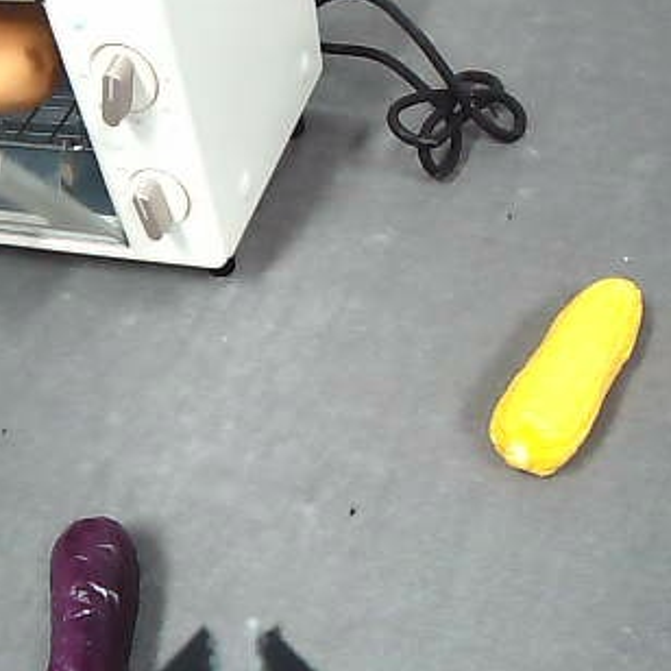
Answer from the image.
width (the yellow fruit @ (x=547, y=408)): 3.9 centimeters.
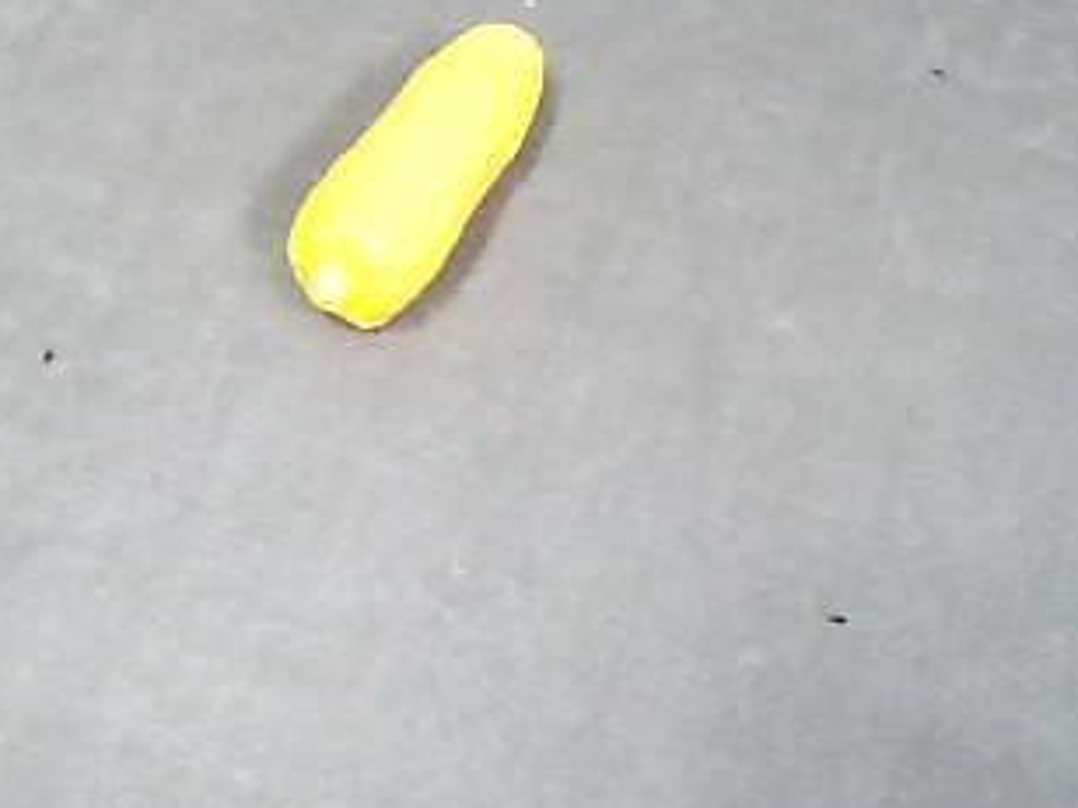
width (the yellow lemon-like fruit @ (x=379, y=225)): 4.1 centimeters.
